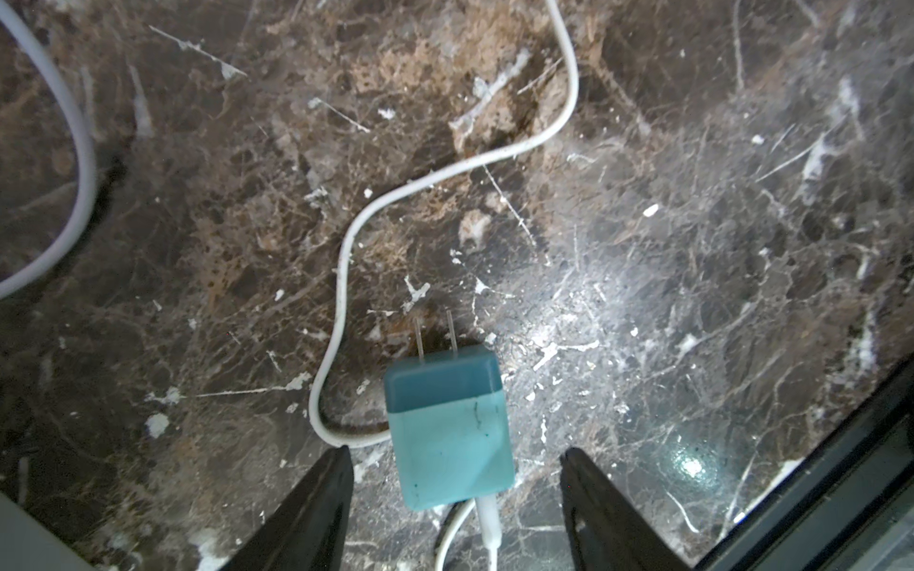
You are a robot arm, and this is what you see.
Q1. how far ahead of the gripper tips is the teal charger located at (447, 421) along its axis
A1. 1.4 centimetres.

